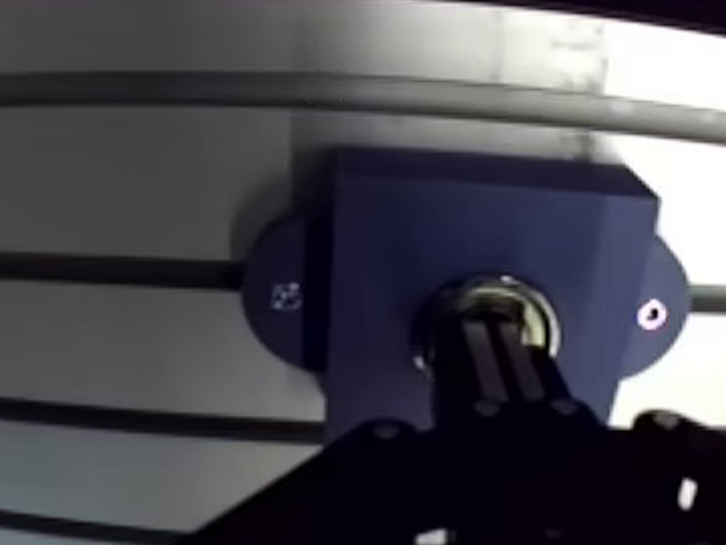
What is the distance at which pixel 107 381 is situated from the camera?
215mm

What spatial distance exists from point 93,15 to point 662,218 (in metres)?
0.154

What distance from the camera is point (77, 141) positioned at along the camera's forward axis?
0.185 m

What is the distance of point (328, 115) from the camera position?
183 mm

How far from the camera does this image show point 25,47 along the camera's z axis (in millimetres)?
173

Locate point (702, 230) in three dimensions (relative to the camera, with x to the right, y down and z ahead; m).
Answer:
(0.093, -0.012, 0.196)

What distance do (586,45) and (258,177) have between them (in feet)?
0.285

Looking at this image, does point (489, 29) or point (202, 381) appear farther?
point (202, 381)

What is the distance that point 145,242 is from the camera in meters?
0.196

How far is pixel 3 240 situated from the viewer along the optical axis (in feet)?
0.641

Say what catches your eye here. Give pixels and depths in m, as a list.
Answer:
- dark blue housing (379, 238): 0.171 m
- metal bearing (533, 304): 0.174 m

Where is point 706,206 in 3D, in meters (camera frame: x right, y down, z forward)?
(0.093, -0.018, 0.193)

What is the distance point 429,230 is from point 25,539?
187mm

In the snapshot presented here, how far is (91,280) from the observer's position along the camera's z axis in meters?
0.204

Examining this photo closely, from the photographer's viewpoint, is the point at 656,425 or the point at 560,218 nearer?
the point at 656,425

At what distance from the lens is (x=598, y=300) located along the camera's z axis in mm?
177

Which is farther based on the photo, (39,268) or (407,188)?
(39,268)

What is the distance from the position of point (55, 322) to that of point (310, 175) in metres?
0.085
